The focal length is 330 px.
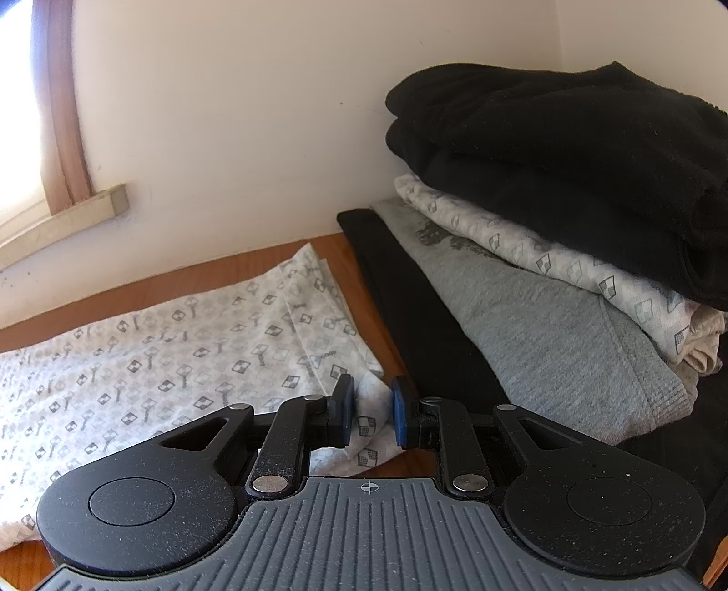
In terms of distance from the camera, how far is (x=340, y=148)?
32.3 centimetres

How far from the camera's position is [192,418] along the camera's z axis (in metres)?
0.158

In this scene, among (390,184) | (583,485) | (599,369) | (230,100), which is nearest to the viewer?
(583,485)

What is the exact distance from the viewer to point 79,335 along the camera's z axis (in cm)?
22.0

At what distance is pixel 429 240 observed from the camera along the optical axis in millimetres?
264

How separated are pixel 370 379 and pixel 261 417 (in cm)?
5.6

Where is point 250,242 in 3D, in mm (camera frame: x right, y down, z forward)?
(-125, -71, 350)

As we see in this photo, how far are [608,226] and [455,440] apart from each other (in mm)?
117

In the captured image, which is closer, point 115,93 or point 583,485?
point 583,485

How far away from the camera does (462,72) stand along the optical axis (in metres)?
0.227

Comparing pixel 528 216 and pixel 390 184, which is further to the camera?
pixel 390 184

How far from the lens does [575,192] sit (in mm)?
134

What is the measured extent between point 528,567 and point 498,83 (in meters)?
0.279

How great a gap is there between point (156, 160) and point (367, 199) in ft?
0.759

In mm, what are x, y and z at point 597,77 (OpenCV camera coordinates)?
(207, -207, 198)

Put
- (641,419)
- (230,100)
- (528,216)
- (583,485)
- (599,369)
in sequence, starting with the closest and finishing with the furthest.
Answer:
1. (583,485)
2. (641,419)
3. (599,369)
4. (528,216)
5. (230,100)

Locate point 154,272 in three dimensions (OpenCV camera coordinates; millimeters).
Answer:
(-238, -40, 331)

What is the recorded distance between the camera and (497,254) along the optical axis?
20.0 centimetres

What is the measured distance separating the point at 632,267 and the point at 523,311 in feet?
0.194

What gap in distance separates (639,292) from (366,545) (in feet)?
0.444

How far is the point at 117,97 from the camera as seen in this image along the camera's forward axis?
8.74 inches

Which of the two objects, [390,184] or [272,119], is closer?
[272,119]

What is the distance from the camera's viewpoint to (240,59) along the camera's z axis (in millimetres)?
247
